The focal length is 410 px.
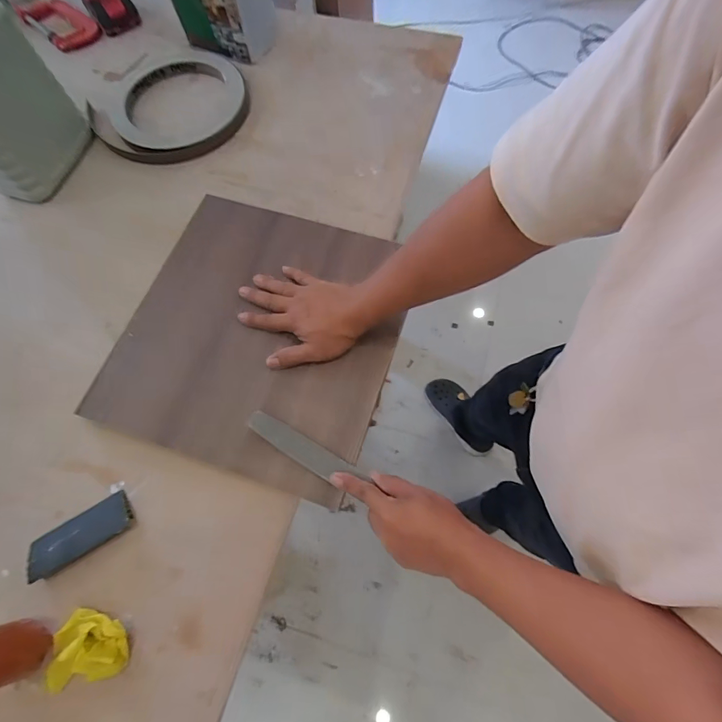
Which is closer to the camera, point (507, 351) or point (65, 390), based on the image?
point (65, 390)

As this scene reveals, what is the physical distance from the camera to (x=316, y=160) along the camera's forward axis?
2.192 feet

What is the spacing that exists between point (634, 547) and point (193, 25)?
3.359 ft

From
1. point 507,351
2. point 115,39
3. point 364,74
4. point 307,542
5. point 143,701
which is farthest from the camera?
point 507,351

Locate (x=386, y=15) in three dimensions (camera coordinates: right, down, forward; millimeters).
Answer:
(110, -1470, 1755)

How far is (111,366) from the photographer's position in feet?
1.732

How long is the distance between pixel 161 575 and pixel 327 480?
20.9cm

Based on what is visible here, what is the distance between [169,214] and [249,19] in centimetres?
37.3

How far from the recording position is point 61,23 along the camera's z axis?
33.83 inches

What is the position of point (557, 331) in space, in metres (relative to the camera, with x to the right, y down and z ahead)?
(0.621, -0.094, 1.307)

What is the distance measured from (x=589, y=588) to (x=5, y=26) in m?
0.951

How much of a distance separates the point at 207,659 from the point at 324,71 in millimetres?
866

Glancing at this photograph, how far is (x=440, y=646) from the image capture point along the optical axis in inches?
41.26

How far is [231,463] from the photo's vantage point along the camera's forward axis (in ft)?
1.569

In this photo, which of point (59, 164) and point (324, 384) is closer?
point (324, 384)

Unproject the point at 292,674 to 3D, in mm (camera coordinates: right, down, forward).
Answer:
(-176, 807, 1063)

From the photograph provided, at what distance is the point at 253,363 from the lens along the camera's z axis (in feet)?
1.724

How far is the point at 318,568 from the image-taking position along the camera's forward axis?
1.155 m

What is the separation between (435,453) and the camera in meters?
1.247

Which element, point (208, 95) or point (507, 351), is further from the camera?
point (507, 351)

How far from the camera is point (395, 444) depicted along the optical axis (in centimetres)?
125.6

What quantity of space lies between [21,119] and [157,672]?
0.759 metres

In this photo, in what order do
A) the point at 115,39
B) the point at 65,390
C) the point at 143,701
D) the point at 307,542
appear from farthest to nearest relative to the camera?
the point at 307,542 → the point at 115,39 → the point at 65,390 → the point at 143,701
